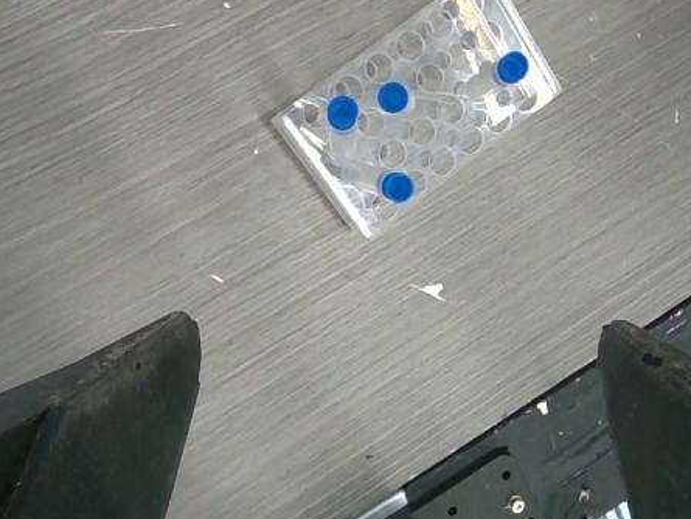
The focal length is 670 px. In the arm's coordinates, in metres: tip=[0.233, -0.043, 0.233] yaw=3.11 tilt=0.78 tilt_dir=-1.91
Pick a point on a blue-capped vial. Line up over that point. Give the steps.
Blue-capped vial: pixel (342, 111)
Spot straight below the gripper: (283, 224)
Error right in the image ~ 0.015 m
Error up in the image ~ 0.056 m
Image right, in the arm's axes = (cos(yaw), sin(yaw)) = (cos(3.11), sin(3.11)) = (-1.000, 0.032)
Image up, in the arm's axes = (-sin(yaw), cos(yaw)) = (-0.032, -1.000)
Move = error right * image right + error up * image up = 0.015 * (-1.000, 0.032) + 0.056 * (-0.032, -1.000) = (-0.017, -0.056) m
Target = tip + move = (0.233, -0.043) + (-0.017, -0.056) = (0.216, -0.099) m
Length of the move = sqrt((-0.017)**2 + (-0.056)**2) = 0.059 m
Already lined up (within 0.02 m)? 0.059 >= 0.02, so no
